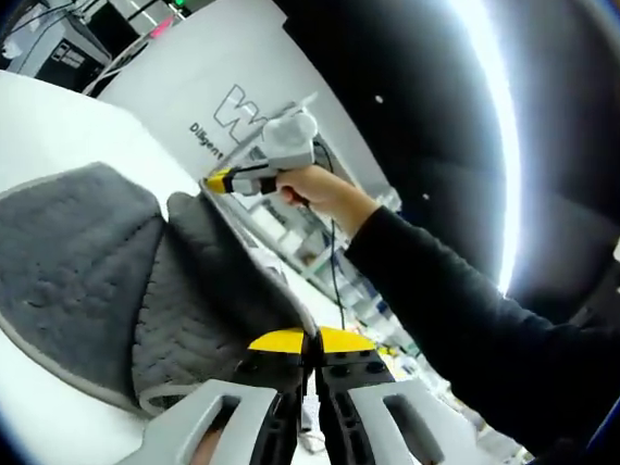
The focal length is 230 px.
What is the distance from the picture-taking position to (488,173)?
203.6cm

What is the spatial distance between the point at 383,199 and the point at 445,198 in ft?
3.29

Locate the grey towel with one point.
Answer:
[75,259]

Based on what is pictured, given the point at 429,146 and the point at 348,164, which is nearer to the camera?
the point at 429,146

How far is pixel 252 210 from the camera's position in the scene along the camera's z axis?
2466 mm

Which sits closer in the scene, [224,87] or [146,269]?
[146,269]

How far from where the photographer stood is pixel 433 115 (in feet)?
6.67

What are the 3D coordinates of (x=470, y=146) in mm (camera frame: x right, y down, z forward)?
(1787, -941, 1980)

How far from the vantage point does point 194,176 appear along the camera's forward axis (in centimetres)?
232.9

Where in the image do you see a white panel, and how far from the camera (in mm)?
(211, 68), 1884 mm

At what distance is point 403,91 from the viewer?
203.4 cm

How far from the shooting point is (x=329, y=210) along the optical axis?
325mm

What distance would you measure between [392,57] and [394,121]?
862 mm

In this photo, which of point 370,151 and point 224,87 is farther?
point 370,151

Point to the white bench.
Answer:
(21,107)

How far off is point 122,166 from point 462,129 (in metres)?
2.73

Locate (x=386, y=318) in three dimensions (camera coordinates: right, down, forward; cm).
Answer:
(159.5, 180.5, 439.9)

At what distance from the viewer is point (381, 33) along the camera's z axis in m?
1.56

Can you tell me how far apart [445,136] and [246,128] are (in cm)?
229.7

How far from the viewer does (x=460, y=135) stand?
6.482 ft
